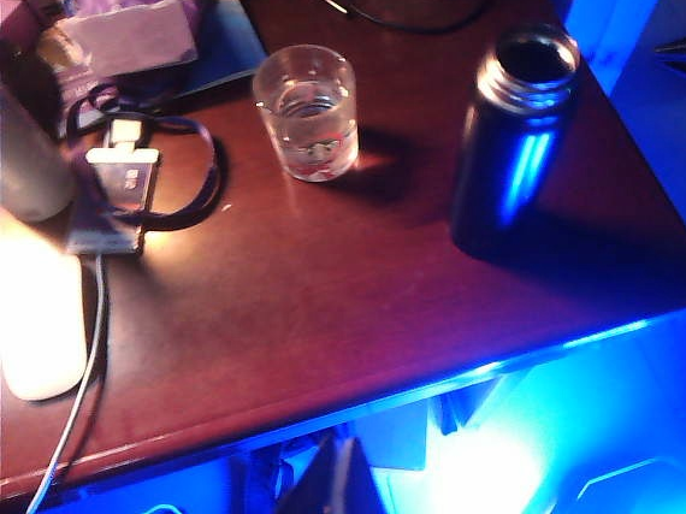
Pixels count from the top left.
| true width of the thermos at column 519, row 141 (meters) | 0.06 |
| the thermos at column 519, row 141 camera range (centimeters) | 32 |
